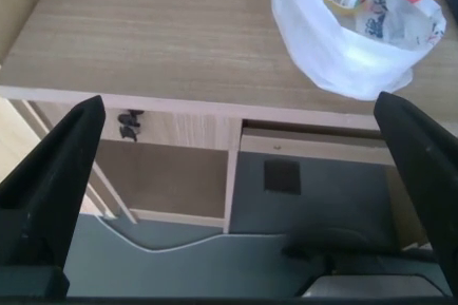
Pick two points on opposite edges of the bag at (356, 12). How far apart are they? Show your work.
Physical size: about 20.4 cm
Edge pixels: (272, 12), (441, 12)
Size in the image = 441 - 272 = 169 px
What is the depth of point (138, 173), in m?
1.00
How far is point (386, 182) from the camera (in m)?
1.13
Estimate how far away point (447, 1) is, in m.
0.50
